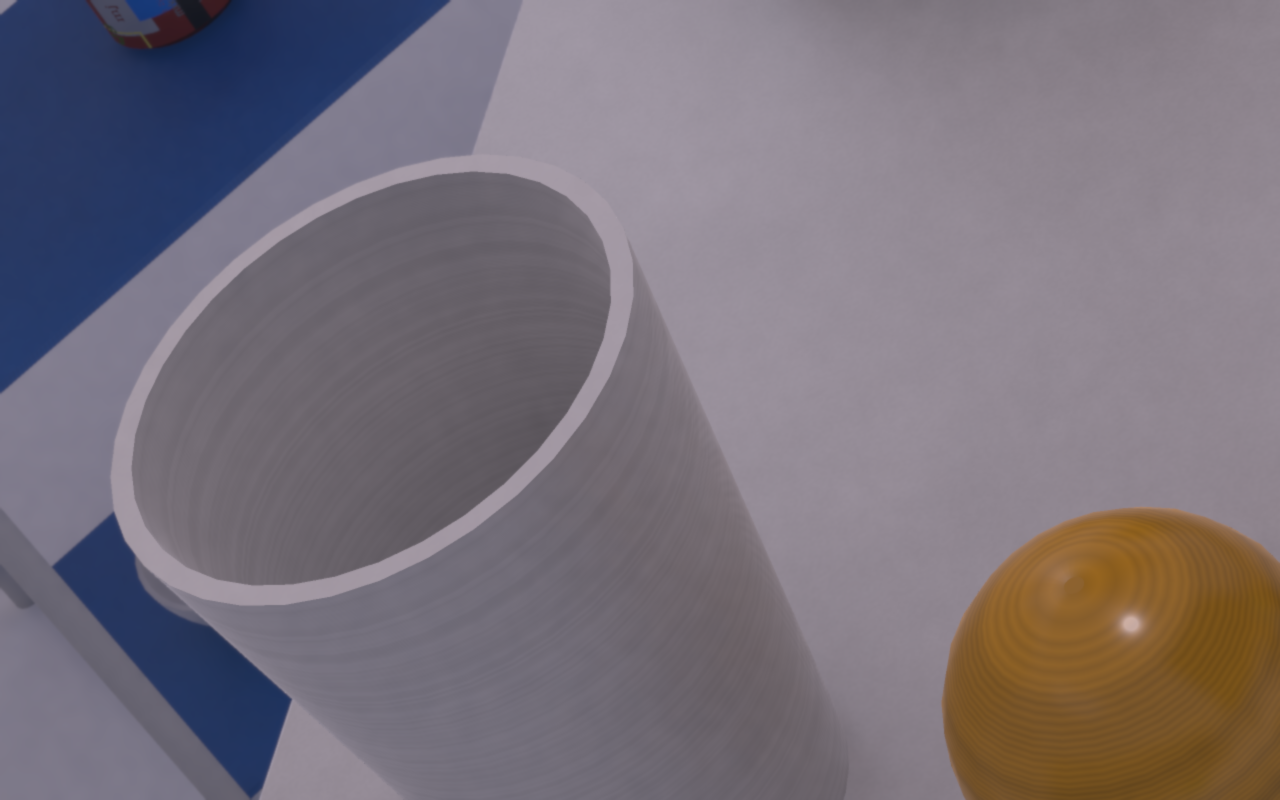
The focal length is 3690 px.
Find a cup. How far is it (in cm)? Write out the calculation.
Pixel: (409, 423)
Edges: (239, 650), (716, 440)
Size in the image = √((716 - 239)² + (650 - 440)²) = 521 px
Real size ≈ 6.6 cm
Depth = focal length · real size / size in the image = 3690 · 6.6 / 521 = 46.7 cm
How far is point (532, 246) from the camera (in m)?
0.478
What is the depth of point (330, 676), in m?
0.448
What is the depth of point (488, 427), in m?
0.503
